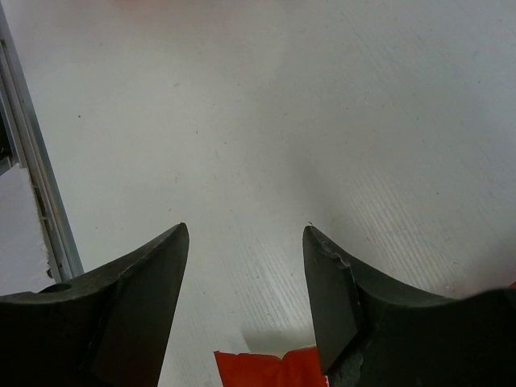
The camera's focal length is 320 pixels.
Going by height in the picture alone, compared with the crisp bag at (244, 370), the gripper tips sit higher.
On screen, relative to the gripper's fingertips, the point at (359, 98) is higher.
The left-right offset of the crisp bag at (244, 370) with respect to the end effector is 4 mm left.
